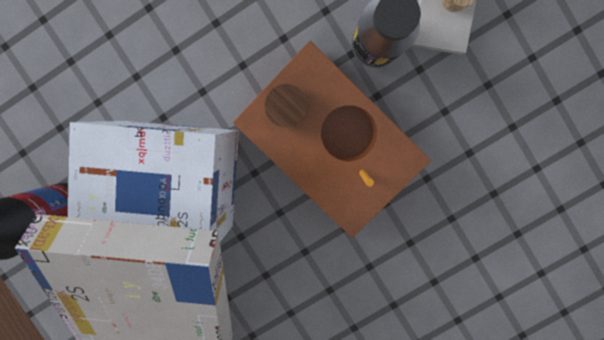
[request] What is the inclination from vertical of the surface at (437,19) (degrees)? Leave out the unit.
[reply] 90
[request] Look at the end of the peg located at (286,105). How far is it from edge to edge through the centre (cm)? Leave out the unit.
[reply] 3.5
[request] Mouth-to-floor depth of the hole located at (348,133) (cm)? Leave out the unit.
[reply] 2.8
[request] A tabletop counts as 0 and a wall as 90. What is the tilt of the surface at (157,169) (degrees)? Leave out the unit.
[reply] 0
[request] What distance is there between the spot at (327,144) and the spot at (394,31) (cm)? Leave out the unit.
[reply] 13.7
